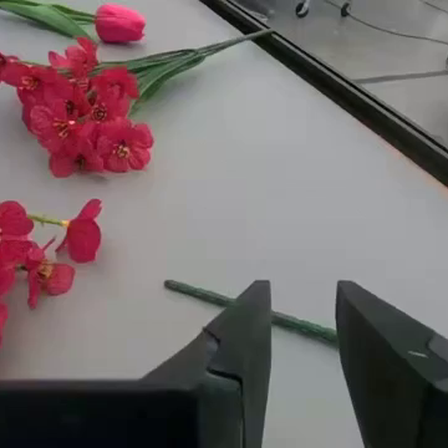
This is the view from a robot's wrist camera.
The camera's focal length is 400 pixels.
Would the jaws have to travel up or down in the wrist-cam image to be aimed directly at the leaf @ (51, 20)? Answer in a sentence. -> Go up.
Forward distance along the approach axis, fingertips to the frilly red bloom @ (82, 238) (m)? Tell me briefly. -> The frilly red bloom @ (82, 238): 0.083 meters.
Tool tip moves 0.25 meters along its heading. Still short of the leaf @ (51, 20) afterwards? Return a boolean. -> True
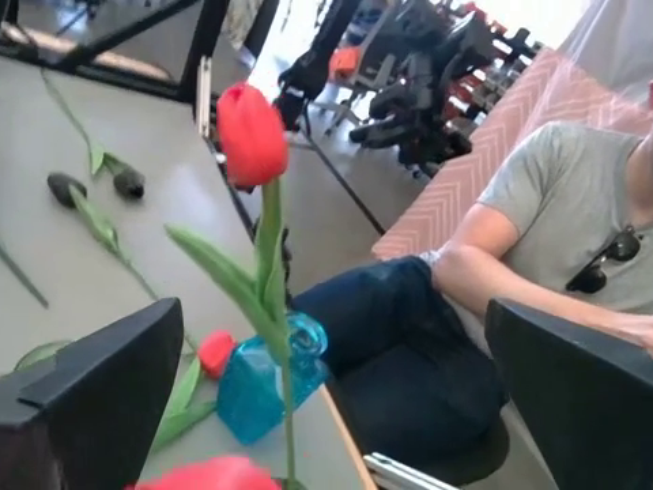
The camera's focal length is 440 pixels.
Would the jaws have to travel up or down in the wrist-cam image to be aimed directly at the leaf @ (176, 422)? Answer in a sentence. -> Go down.
Forward distance along the approach axis, fingertips to the red tulip @ (248, 117) (m)? Tell me briefly. -> The red tulip @ (248, 117): 0.113 meters.
Tool tip moves 0.4 meters along its heading. Still short of the leaf @ (176, 422) afterwards? Return a boolean. -> False
